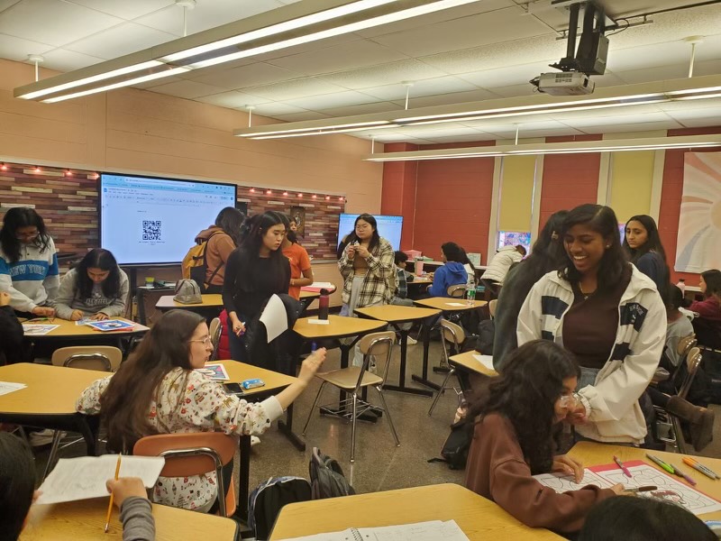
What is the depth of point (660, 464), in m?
1.741
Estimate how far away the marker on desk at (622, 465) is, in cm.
171.8
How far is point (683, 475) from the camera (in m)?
1.682
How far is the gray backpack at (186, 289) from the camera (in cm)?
466.8
